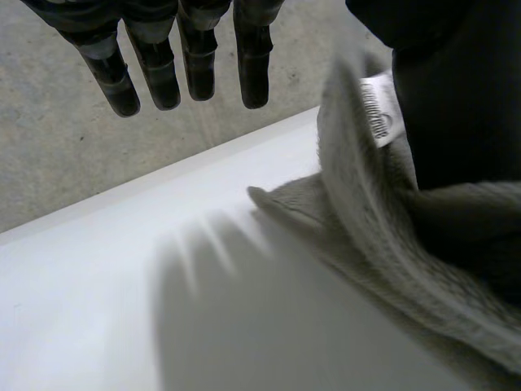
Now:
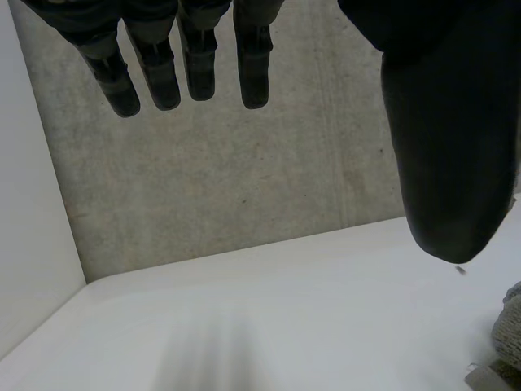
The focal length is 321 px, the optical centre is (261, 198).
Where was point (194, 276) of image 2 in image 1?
[26, 236]
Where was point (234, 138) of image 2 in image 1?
[44, 59]
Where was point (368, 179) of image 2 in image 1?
[224, 89]
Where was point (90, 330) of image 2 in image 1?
out of view
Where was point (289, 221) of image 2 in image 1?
[145, 151]
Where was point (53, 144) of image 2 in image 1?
out of view
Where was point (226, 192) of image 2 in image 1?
[55, 130]
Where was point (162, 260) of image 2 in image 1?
out of view
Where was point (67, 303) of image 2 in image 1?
out of view
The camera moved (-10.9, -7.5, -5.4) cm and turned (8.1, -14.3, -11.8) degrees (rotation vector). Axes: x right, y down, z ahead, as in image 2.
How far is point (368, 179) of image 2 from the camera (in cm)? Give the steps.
Same point in image 1: (224, 89)
Lens distortion: small
Corrected for the turn = (224, 89) rotated by (-8.1, 14.3, 11.8) degrees = (322, 140)
Shift in x = 322 − 368 = -46 px
Pixels from centre = 322 − 261 = 61 px
Depth = (focal length × move right − pixels from centre × move ahead) / shift = (321 × (-10.9) − 61 × (-5.4)) / (-46) = (-3498.9 − (-329.4)) / (-46) = -3169.5 / (-46) = 68.9 cm
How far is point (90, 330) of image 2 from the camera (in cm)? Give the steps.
Same point in image 1: out of view, so can't triangulate
Depth ≈ 45.3 cm
